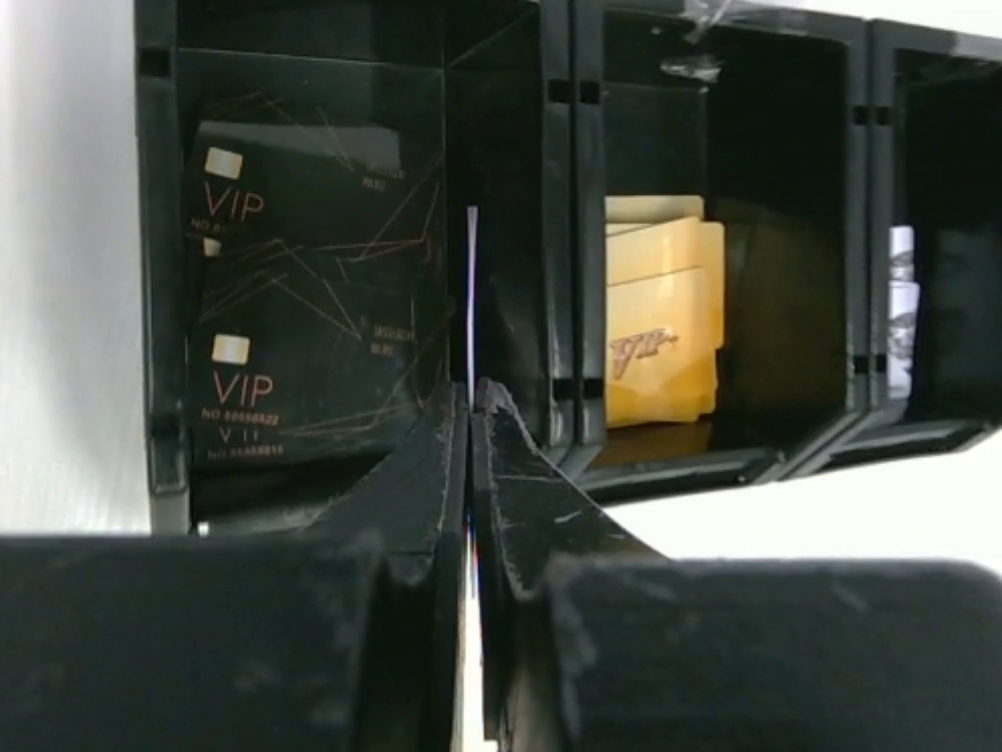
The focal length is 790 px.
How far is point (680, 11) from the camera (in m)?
0.244
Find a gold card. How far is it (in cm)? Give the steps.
Location: (662, 365)
Endpoints: (651, 278), (663, 421)
Apparent size = sqrt((663 - 651)**2 + (421 - 278)**2) = 144 px
Actual size ~ 6.0 cm
Depth = focal length * actual size / apparent size = 790 * 6.0 / 144 = 32.9 cm
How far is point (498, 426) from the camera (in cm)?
11.8
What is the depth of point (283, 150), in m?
0.269
